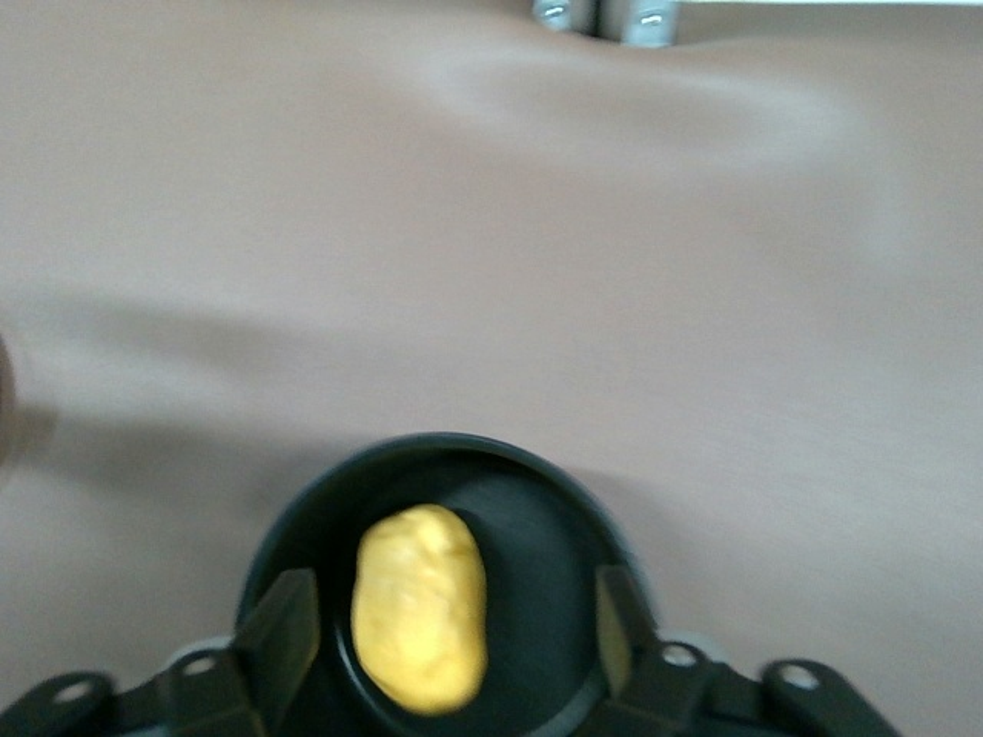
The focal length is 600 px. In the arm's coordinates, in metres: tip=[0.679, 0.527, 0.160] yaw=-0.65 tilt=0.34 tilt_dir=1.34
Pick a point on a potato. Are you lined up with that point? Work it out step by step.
Potato: pixel (418, 598)
Spot straight below the gripper: (514, 538)
Gap right in the picture ≈ -0.038 m
Gap up in the picture ≈ -0.021 m
Picture right, in the arm's axes = (cos(yaw), sin(yaw)) = (cos(-0.65), sin(-0.65)) = (0.796, -0.605)
Picture up, in the arm's axes = (-sin(yaw), cos(yaw)) = (0.605, 0.796)
Move = gap right · picture right + gap up · picture up = -0.038 · (0.796, -0.605) + (-0.021) · (0.605, 0.796) = (-0.043, 0.006) m
New position = tip + move = (0.679, 0.527) + (-0.043, 0.006) = (0.636, 0.533) m
Length of the move = √((-0.043)² + 0.006²) = 0.043 m
Lined up (within 0.02 m)? 0.043 ≥ 0.02, so no
